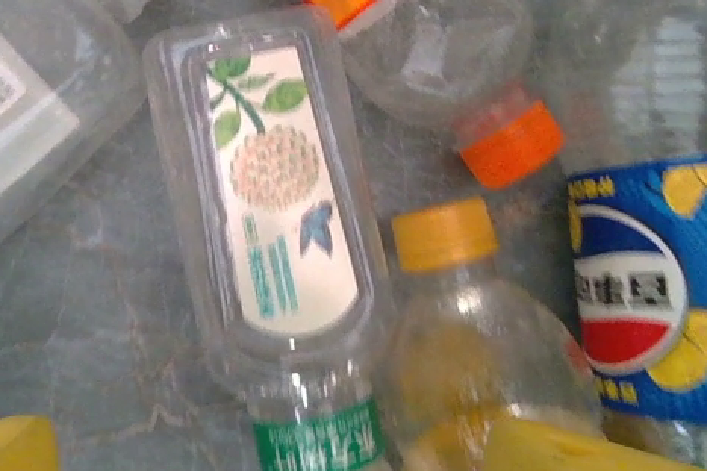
For the flower-labelled bottle at pixel <271, 212> to reach the yellow-capped bottle at pixel <468, 349>, which vertical direction in the image does it need to move?
=> Down
In this image, would the yellow-capped bottle at pixel <468, 349> be right or left of the flower-labelled bottle at pixel <271, 212>?
=> Right
